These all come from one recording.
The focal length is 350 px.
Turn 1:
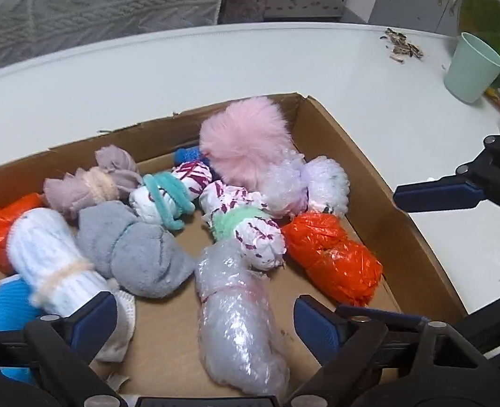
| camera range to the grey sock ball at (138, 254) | 7.7 in |
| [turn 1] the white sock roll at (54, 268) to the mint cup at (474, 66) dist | 18.7 in |
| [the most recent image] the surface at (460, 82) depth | 15.5 in |
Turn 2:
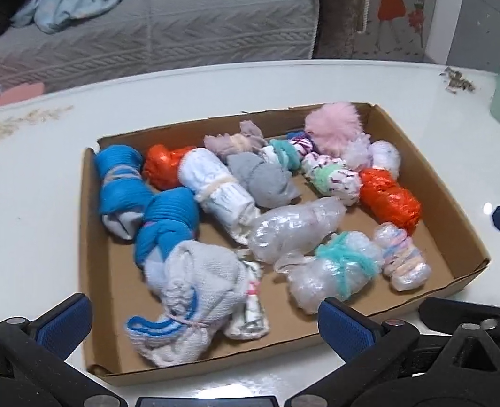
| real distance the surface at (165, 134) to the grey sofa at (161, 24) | 25.6 in |
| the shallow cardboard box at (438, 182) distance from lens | 11.7 in |
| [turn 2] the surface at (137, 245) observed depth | 11.0 in |
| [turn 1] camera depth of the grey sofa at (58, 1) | 24.7 in |
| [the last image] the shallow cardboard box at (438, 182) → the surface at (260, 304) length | 7.5 in |
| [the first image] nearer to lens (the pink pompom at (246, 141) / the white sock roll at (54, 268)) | the white sock roll |
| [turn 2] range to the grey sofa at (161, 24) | 33.4 in |
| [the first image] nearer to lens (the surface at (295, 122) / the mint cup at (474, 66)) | the surface at (295, 122) |
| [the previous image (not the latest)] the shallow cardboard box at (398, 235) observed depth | 8.5 in |
